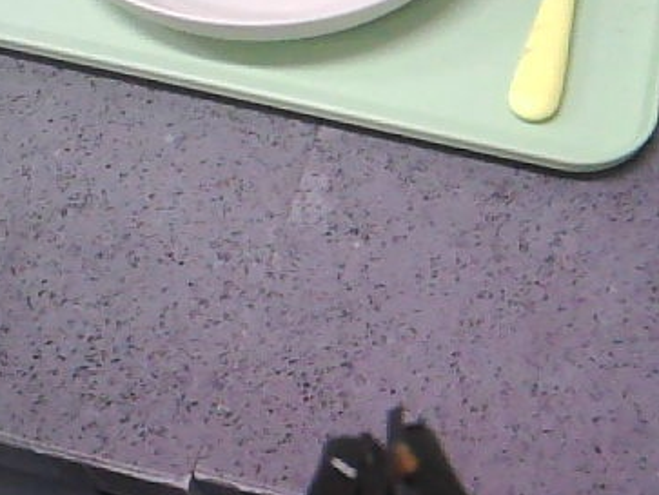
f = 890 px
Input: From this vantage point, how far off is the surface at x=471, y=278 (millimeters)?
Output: I'd estimate 347 millimeters.
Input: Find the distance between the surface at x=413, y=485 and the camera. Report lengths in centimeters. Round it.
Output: Close to 10 centimeters.
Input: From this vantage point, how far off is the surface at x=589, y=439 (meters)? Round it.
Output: 0.31 meters or so.
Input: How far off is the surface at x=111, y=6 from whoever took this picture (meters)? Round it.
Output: Its depth is about 0.43 meters.
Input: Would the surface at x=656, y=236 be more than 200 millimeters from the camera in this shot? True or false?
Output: True.
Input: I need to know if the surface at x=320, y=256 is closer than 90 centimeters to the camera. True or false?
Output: True.
